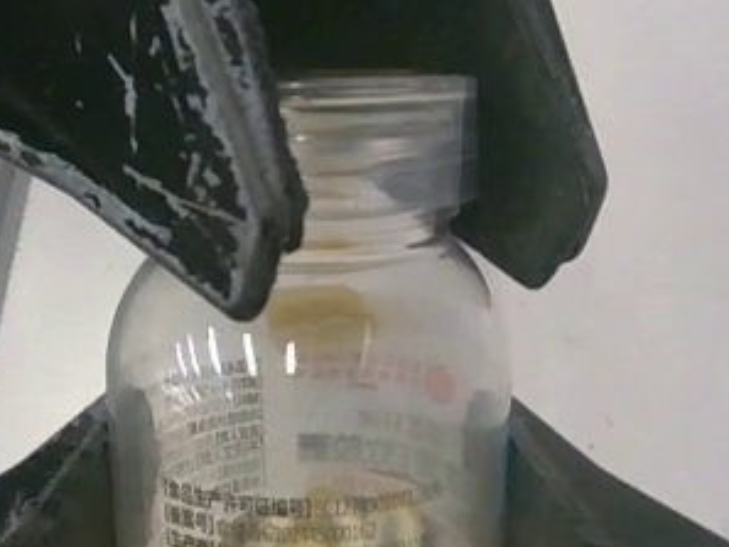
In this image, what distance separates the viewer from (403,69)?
5.09 inches

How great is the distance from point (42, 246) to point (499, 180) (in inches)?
12.74

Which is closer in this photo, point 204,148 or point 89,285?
point 204,148

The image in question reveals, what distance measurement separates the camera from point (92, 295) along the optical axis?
38.8 cm

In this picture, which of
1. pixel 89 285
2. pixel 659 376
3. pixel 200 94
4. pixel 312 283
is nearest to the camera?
pixel 200 94

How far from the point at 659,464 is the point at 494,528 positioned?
0.756ft

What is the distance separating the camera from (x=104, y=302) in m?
0.39

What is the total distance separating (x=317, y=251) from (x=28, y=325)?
0.31 m

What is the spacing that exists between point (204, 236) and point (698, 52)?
401mm

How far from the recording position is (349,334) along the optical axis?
10.4 centimetres

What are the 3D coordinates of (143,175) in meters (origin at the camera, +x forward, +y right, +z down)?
(0.091, -0.021, -0.009)

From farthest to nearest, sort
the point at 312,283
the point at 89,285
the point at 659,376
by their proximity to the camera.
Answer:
1. the point at 89,285
2. the point at 659,376
3. the point at 312,283

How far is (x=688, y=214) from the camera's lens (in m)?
0.39

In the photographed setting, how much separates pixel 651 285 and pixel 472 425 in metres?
0.28

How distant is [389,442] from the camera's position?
105mm

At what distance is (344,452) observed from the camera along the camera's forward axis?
0.341 ft

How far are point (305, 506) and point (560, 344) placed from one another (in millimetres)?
268

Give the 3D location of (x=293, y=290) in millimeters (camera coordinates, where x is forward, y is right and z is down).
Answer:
(104, -8, 2)

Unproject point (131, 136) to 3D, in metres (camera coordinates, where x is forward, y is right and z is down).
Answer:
(0.091, -0.022, -0.013)

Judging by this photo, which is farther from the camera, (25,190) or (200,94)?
(25,190)

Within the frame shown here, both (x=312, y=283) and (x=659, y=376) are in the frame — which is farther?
(x=659, y=376)

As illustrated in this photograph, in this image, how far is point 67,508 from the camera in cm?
9.8

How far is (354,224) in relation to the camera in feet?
0.34
